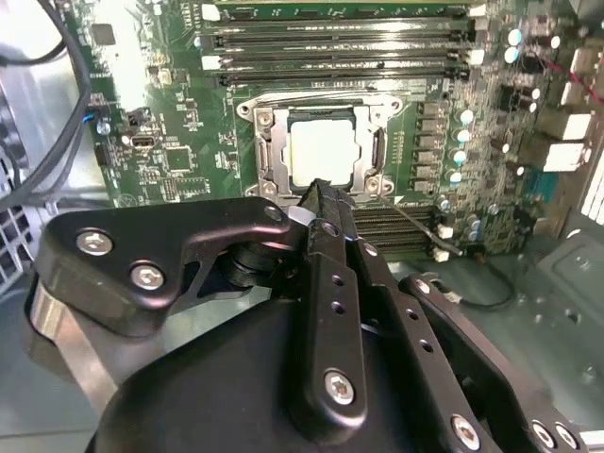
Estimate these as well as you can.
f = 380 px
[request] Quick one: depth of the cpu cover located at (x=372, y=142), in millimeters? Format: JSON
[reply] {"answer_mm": 238}
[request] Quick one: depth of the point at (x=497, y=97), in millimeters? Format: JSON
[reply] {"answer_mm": 236}
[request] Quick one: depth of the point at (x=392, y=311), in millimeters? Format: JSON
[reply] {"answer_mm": 92}
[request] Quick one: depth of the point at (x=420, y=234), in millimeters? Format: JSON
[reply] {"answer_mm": 278}
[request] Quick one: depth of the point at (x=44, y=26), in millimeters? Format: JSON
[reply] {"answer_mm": 213}
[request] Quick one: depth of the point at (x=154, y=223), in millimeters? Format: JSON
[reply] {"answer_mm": 82}
